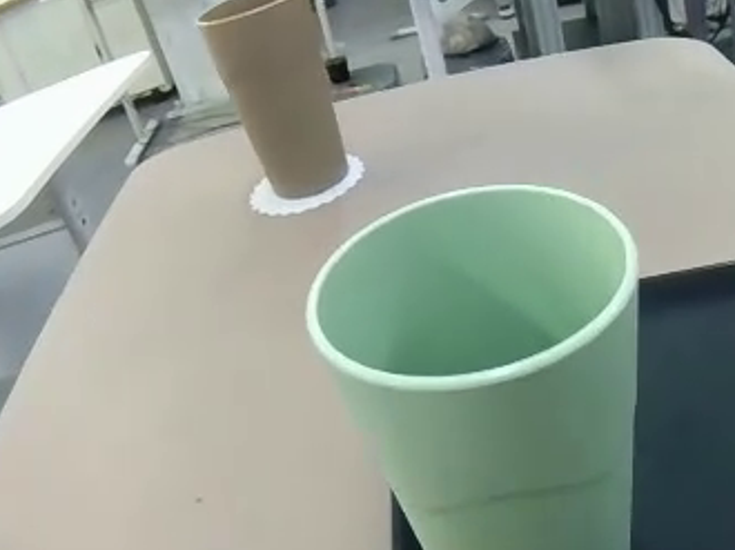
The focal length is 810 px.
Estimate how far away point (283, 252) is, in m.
0.563
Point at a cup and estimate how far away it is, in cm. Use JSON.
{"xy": [488, 426], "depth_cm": 18.4}
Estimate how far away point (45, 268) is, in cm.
279.4
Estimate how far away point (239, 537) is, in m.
0.372
